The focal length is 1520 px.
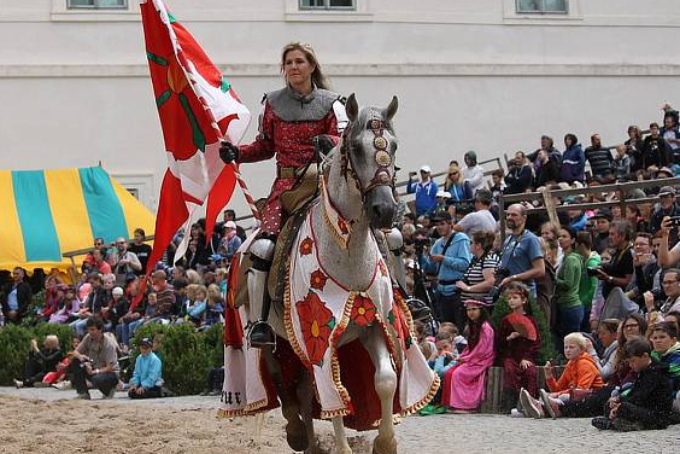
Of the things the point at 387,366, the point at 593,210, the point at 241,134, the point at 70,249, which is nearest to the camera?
the point at 387,366

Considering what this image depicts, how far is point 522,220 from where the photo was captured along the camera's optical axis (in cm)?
1653

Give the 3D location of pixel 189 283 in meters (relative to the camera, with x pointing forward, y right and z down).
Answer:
(22.54, -2.23, 0.83)

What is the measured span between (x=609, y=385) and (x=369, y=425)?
3.86m

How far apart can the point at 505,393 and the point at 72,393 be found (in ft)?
25.9

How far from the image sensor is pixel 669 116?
26162 mm

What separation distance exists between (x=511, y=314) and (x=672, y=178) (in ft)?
14.2

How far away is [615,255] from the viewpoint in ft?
51.0

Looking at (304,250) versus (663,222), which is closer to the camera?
(304,250)

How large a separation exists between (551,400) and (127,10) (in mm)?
18675

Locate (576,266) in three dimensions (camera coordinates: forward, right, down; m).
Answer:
(16.35, 2.53, 0.42)

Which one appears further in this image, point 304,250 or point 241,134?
point 241,134

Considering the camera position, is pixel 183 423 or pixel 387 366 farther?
pixel 183 423

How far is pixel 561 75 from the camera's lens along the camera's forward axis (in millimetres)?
32920

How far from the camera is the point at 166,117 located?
42.4ft

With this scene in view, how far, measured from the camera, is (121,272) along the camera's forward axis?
24.5 meters

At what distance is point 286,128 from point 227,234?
1345 cm

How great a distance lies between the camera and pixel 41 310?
83.7 ft

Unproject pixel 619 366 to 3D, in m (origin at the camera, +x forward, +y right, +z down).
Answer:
(13.47, 2.45, 1.22)

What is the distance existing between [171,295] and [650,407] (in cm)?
1046

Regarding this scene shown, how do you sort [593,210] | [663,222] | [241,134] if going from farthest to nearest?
[593,210] > [663,222] > [241,134]

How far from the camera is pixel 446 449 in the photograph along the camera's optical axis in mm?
12313

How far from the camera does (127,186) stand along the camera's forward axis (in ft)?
100
